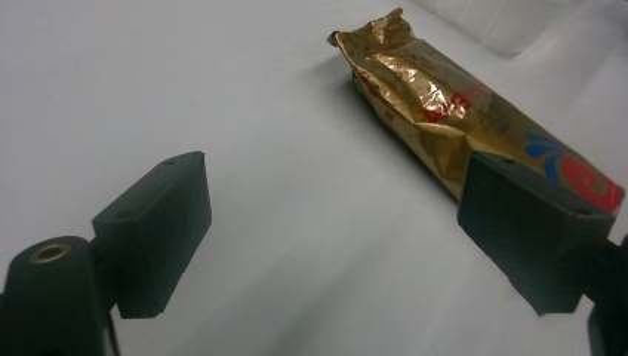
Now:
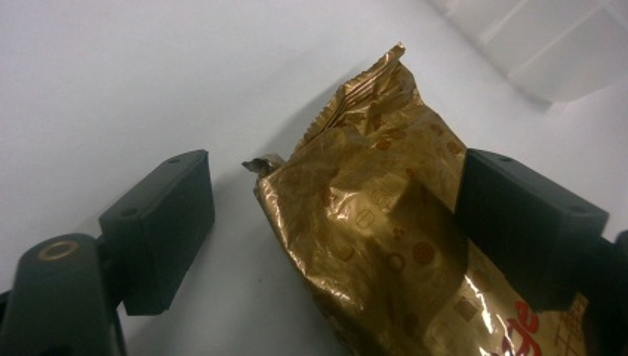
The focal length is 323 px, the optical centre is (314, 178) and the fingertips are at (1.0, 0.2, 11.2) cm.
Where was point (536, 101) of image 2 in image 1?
[503, 54]
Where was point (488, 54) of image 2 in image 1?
[464, 30]
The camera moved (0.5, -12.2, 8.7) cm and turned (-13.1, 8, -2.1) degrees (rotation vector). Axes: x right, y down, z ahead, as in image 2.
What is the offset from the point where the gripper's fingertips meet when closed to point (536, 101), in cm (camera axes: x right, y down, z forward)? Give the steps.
Match in image 1: (503, 54)
Lens distortion: small
Without the rotation = (503, 54) rotated by (13.1, -8, 2.1) degrees = (470, -20)
Shift in y = -20 - 101 = -121 px
Pixels from centre = -20 - 178 = -198 px
Depth = (focal length × move down - pixels from centre × move ahead) / shift = (323 × (-12.2) - (-198) × 8.7) / (-121) = (-3940.6 - (-1722.6)) / (-121) = -2218 / (-121) = 18.3 cm
Right of the camera ≈ 12.8 cm
Down from the camera ≈ -4.4 cm
Offset = (right, down, depth) - fingertips = (12.8, -4.4, 18.3) - (1.0, 0.2, 11.2) = (11.8, -4.6, 7.1) cm
Would the fingertips close on that exact spot? no
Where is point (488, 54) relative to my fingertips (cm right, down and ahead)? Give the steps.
Match in image 1: (464, 30)
Lens distortion: small
Without the rotation = (464, 30) rotated by (13.1, -8, 2.1) degrees = (436, -53)
Shift in y = -53 - 54 = -107 px
Pixels from centre = -53 - 178 = -231 px
Depth = (focal length × move down - pixels from centre × move ahead) / shift = (323 × (-12.2) - (-231) × 8.7) / (-107) = (-3940.6 - (-2009.7)) / (-107) = -1930.9 / (-107) = 18.0 cm
Right of the camera = (x - centre x) × depth / focal length = (488 - 314) × 18.0 / 323 = 9.7 cm
Down from the camera = (y - centre y) × depth / focal length = (54 - 178) × 18.0 / 323 = -6.9 cm
Offset = (right, down, depth) - fingertips = (9.7, -6.9, 18.0) - (1.0, 0.2, 11.2) = (8.7, -7.1, 6.8) cm
Would the fingertips close on that exact spot? no
